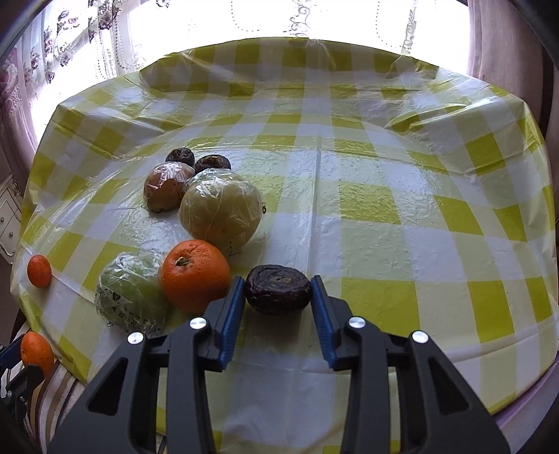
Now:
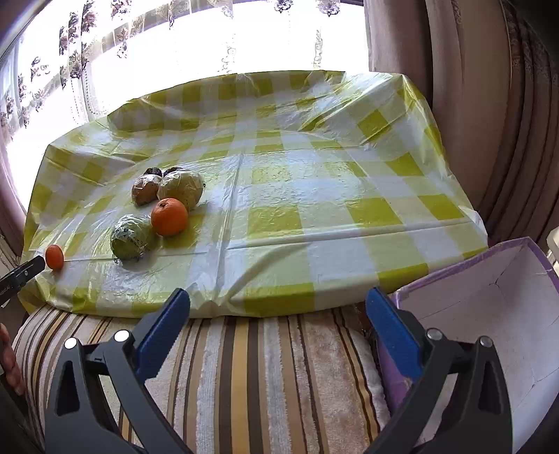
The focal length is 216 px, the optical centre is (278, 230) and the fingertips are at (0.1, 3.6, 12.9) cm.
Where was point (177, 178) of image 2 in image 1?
[216, 198]
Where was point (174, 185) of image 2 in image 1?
[209, 210]
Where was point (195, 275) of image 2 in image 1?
[243, 412]
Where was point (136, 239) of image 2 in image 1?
[134, 314]
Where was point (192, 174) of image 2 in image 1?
[244, 190]
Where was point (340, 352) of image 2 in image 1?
out of view
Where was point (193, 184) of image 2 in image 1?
[244, 214]
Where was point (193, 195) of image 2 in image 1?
[243, 232]
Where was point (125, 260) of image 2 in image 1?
[124, 327]
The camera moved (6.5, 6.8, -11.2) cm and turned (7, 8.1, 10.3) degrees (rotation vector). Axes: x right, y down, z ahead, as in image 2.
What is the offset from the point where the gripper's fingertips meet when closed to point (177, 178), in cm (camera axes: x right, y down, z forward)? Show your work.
Match in image 1: (216, 198)
Lens distortion: too large to triangulate
Estimated depth ≈ 24.0 cm
Right of the camera ≈ -12.5 cm
Down from the camera ≈ -6.3 cm
Offset = (right, down, depth) - fingertips = (-12.5, -6.3, 24.0) - (0.1, 3.6, 12.9) = (-12.6, -9.9, 11.1) cm
Would closing now pinch that exact spot? no
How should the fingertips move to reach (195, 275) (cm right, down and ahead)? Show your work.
Match in image 1: (243, 412)
Lens distortion: too large to triangulate
Estimated depth ≈ 18.2 cm
Right of the camera ≈ -7.5 cm
Down from the camera ≈ 4.1 cm
Offset = (right, down, depth) - fingertips = (-7.5, 4.1, 18.2) - (0.1, 3.6, 12.9) = (-7.6, 0.5, 5.3) cm
Would closing now pinch that exact spot? no
